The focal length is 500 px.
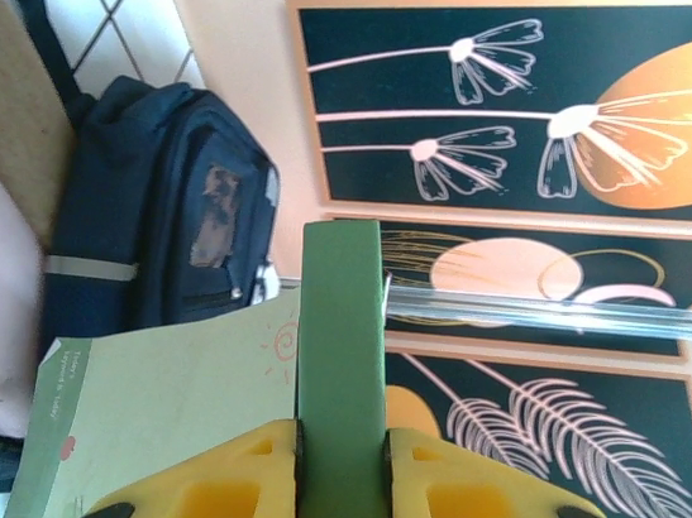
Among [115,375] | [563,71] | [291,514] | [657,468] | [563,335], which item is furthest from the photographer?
[563,335]

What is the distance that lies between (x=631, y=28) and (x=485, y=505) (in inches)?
21.11

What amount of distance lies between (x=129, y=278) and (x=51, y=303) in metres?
0.046

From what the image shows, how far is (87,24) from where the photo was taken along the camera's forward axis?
0.359 metres

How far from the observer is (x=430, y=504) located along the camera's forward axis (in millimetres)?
69

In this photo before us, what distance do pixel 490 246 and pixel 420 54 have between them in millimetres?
375

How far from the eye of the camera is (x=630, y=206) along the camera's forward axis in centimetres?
68.4

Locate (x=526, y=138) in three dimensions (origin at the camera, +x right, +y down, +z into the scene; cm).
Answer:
(21.6, -14.5, 60.6)

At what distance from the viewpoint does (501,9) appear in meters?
0.476

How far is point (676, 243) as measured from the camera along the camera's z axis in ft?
2.415

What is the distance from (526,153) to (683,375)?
54.2 cm

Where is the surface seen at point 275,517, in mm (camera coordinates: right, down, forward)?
(-9, 32, 61)

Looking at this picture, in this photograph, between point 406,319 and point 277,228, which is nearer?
point 277,228

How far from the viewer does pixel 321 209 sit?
0.780 m

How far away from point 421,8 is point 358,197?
12.02 inches

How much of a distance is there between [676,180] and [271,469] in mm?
713

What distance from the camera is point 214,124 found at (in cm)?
37.6

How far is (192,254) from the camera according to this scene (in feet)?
1.168

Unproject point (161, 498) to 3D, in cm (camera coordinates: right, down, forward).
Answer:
(-2.4, 3.1, 6.4)

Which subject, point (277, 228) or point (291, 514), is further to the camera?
point (277, 228)

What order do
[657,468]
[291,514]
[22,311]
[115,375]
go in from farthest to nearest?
[657,468]
[22,311]
[115,375]
[291,514]

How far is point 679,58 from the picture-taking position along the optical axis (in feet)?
1.622
